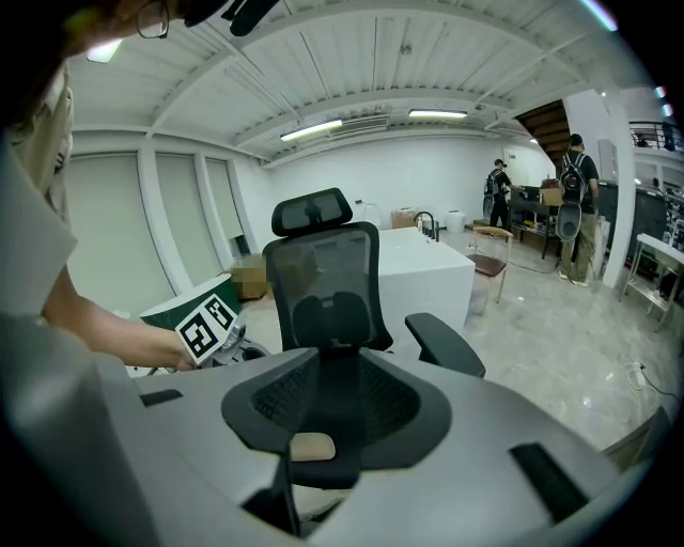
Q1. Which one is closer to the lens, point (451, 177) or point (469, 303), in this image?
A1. Point (469, 303)

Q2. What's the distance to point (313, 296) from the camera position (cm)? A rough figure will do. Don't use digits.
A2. Sixty-eight centimetres

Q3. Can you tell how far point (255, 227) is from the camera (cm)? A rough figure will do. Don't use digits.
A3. Three hundred thirty-one centimetres

